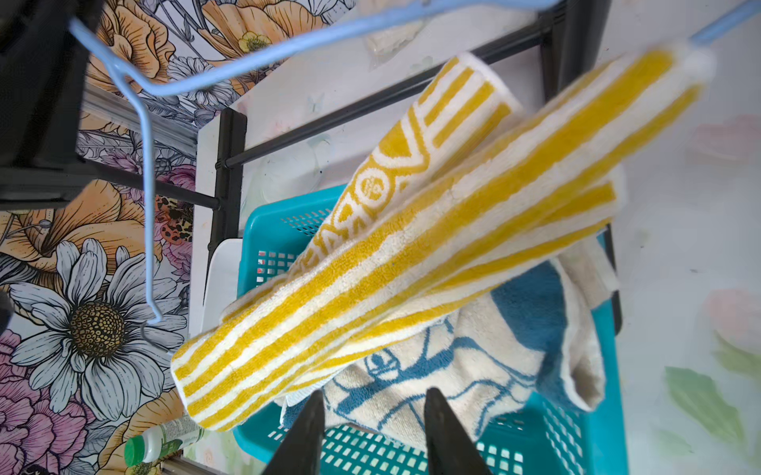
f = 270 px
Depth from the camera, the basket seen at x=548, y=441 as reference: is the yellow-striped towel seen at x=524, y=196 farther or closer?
closer
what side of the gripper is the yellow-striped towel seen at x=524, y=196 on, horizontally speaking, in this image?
right
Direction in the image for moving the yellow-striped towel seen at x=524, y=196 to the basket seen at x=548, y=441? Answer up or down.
down
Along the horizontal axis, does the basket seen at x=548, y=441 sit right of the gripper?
yes
